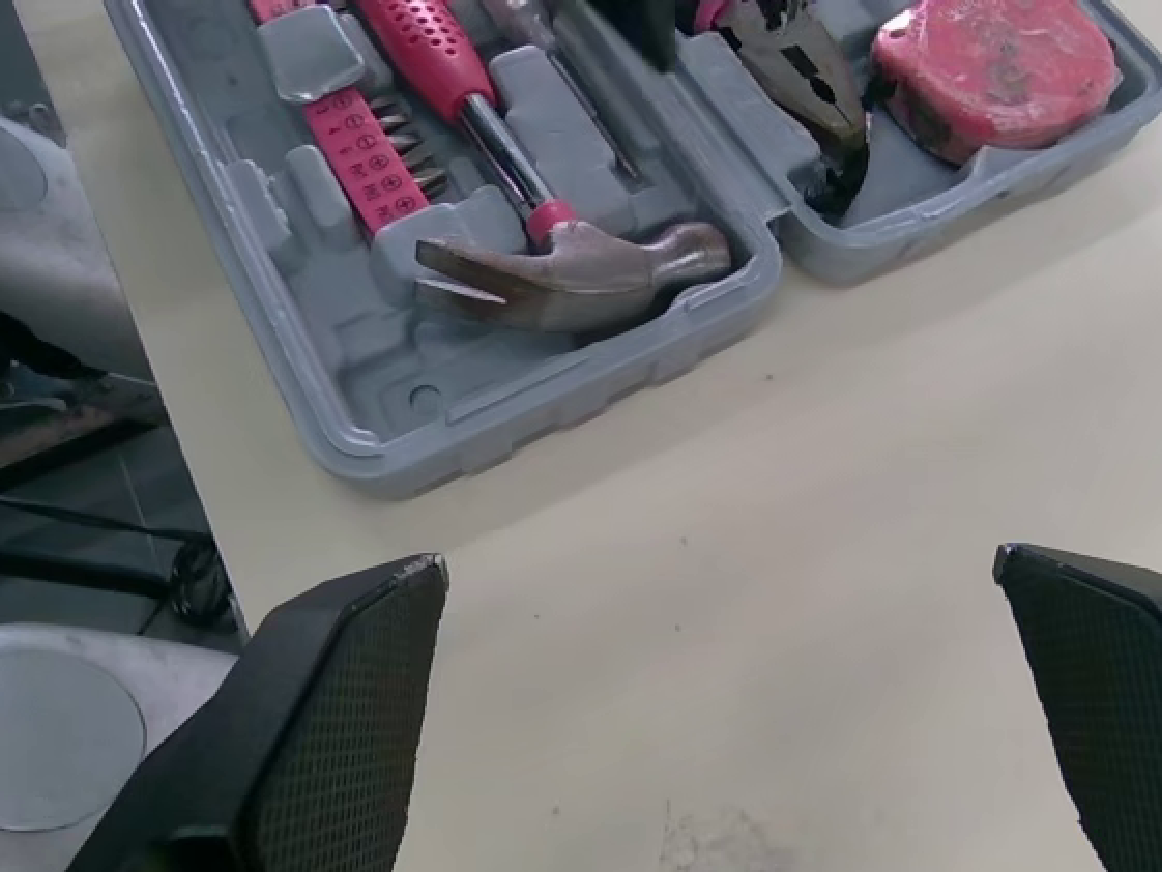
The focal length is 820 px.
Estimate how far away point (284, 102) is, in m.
0.215
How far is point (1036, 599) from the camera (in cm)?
9.3
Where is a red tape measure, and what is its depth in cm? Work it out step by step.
Position in the image: (995, 50)
Edge pixels: (877, 81), (1119, 81)
Size in the image = 1119 - 877 = 242 px
Actual size ≈ 6.3 cm
Distance = focal length · actual size / size in the image = 820 · 6.3 / 242 = 21.3 cm
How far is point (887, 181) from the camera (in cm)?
22.7
